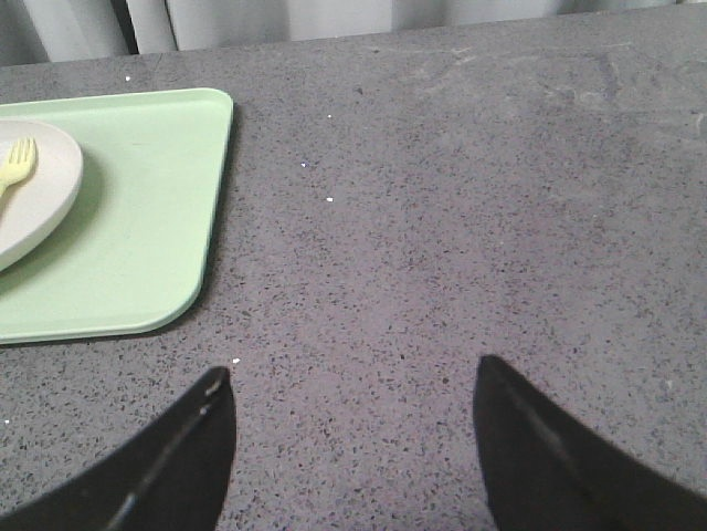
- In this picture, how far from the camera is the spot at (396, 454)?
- 26.6 centimetres
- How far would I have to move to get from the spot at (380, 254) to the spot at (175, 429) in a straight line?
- 27.6 centimetres
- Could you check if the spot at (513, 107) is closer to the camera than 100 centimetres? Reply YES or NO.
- YES
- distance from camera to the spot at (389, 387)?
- 29.0 centimetres
